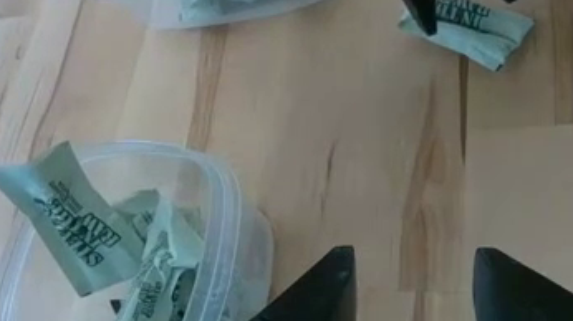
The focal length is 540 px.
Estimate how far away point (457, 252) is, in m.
0.19
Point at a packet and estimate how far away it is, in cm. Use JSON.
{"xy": [91, 240], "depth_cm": 18.5}
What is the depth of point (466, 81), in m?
0.22
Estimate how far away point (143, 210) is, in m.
0.19
